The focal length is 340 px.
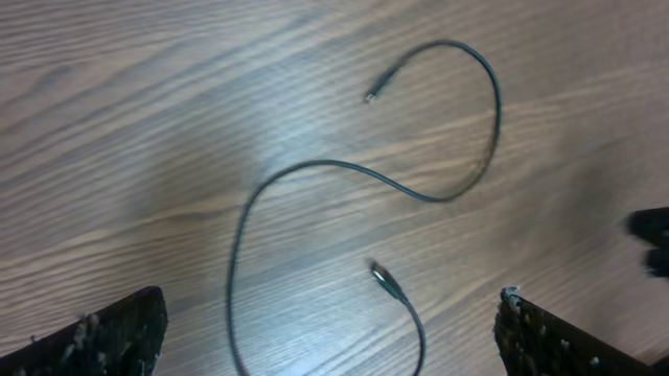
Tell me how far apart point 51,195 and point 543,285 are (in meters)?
0.459

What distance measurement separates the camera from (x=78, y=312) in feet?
0.837

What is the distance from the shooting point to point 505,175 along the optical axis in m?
0.339

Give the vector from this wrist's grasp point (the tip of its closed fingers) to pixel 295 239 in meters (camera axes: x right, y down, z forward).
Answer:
(-0.034, 0.010, 0.197)

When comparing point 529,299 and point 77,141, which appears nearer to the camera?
point 77,141

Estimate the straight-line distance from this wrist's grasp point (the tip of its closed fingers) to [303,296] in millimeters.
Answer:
215

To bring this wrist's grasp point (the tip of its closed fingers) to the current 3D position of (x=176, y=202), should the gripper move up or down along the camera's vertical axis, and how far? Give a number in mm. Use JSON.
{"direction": "up", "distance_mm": 23}

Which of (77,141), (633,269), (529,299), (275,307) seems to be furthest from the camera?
(633,269)

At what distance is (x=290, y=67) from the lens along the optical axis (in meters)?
0.276

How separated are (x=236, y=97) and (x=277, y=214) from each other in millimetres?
100

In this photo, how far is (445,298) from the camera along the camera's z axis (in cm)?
33.7

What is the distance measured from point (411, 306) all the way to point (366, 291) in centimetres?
4.9

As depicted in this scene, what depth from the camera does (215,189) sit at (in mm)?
271

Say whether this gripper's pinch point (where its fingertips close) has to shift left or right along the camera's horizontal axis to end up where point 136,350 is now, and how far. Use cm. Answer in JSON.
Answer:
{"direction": "left", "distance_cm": 4.8}

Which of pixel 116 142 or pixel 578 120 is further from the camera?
pixel 578 120

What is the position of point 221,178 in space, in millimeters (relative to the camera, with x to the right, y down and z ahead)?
(-92, -8, 271)

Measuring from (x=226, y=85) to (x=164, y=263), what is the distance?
149mm

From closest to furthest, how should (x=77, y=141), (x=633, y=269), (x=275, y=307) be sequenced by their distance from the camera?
(x=77, y=141), (x=275, y=307), (x=633, y=269)

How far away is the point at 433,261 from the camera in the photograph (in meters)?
0.328

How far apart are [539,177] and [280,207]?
0.267m

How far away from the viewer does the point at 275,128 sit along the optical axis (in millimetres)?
278

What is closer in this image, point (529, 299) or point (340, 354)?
point (340, 354)

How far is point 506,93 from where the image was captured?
0.329 metres

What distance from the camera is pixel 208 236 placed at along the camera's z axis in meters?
0.273

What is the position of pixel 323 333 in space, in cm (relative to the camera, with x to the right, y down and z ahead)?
(-1.1, 13.2, 30.8)

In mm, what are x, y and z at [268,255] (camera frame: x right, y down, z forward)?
(-57, 56, 287)

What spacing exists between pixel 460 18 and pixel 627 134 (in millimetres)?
240
